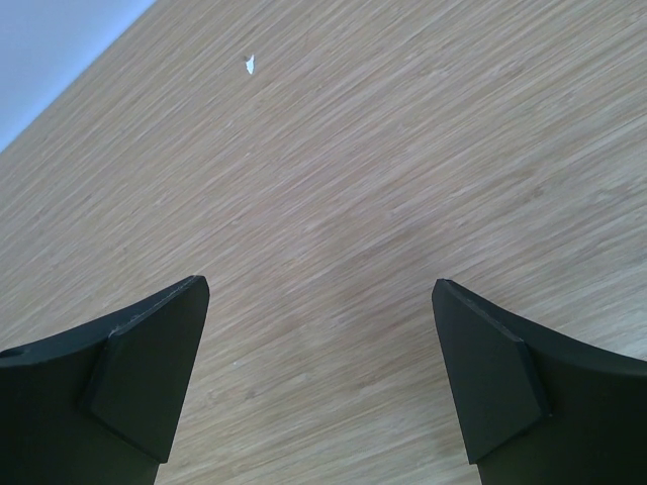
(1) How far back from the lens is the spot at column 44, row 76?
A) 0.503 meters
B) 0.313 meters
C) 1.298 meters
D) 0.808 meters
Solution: A
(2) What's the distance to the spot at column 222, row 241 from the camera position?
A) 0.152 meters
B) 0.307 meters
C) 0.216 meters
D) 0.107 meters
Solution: B
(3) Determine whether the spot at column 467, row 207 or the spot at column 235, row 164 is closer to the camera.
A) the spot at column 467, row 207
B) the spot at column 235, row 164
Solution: A
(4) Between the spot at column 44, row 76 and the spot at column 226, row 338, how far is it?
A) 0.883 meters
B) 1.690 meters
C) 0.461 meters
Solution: C
